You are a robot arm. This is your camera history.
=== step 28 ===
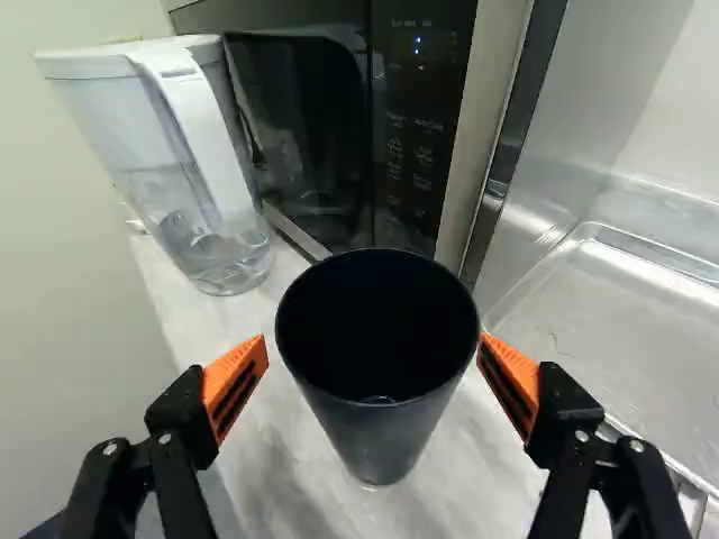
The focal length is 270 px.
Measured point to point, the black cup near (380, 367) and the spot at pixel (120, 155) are 0.276 meters apart.
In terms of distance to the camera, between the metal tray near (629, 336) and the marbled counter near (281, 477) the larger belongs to the metal tray.
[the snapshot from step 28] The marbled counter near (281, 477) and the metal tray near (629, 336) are 0.378 meters apart.
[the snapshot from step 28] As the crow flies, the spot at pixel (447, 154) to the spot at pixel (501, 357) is 0.113 meters.
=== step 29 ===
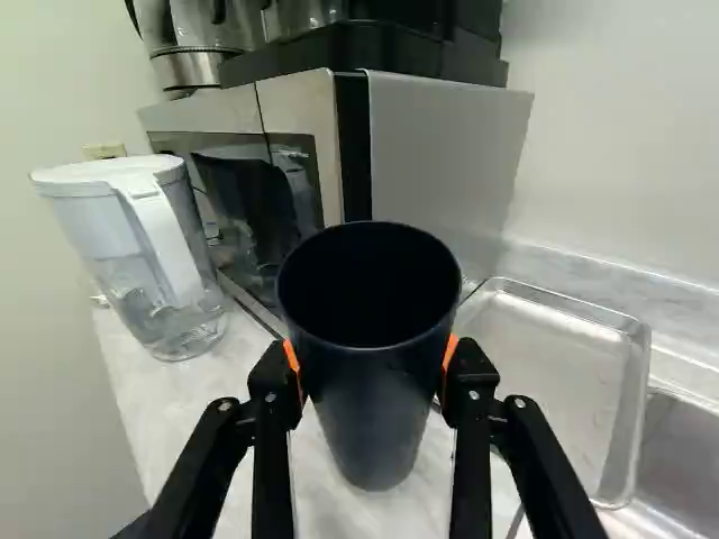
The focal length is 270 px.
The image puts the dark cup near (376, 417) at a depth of 0.111 meters.
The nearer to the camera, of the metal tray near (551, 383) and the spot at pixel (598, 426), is the spot at pixel (598, 426).
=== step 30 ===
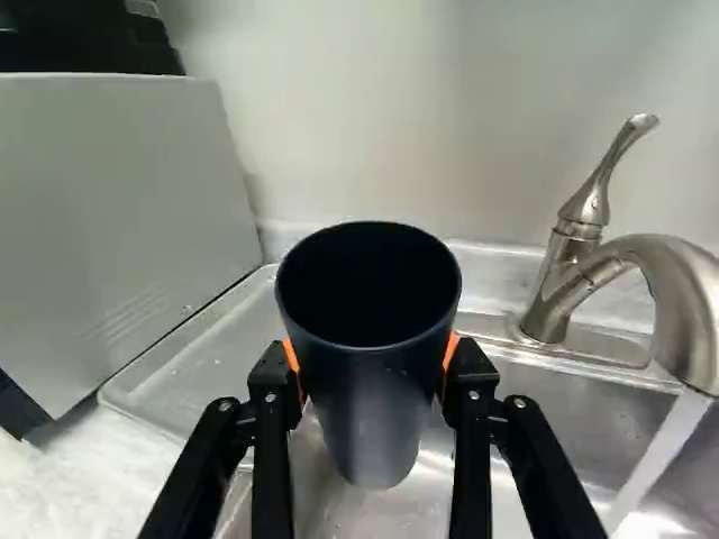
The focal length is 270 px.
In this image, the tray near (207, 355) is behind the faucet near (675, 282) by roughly 0.222 meters.
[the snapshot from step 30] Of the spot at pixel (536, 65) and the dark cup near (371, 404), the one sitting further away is the spot at pixel (536, 65).
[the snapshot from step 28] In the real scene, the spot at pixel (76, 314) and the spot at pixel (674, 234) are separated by 1.126 meters, point to point.
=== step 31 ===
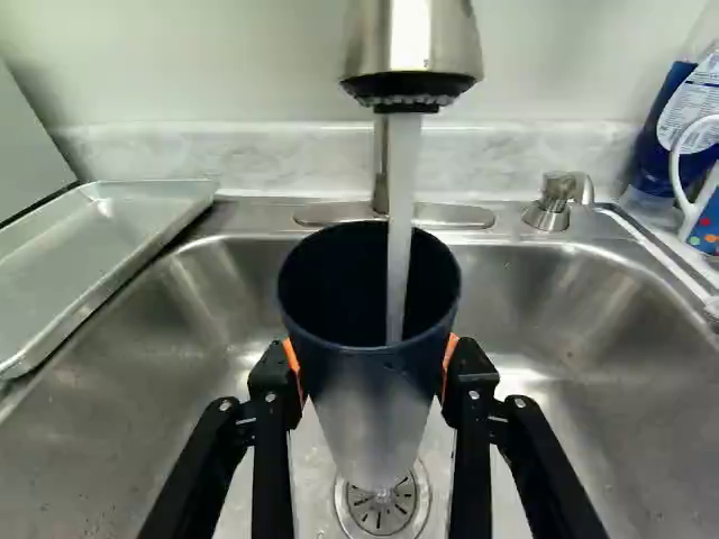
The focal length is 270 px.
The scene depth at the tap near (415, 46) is 0.077 meters.
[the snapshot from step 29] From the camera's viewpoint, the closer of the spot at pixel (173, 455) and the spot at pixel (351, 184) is the spot at pixel (351, 184).
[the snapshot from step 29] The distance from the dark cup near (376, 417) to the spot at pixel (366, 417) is 0.004 meters.
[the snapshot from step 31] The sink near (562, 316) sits 0.325 meters from the camera.
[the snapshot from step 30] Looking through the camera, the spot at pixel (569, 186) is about 0.365 meters away.
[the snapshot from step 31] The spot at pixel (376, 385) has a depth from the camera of 0.093 meters.
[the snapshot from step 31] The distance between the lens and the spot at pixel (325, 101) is 0.365 meters.
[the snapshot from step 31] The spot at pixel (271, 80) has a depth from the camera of 0.352 meters.
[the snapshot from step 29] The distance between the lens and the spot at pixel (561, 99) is 0.401 meters.
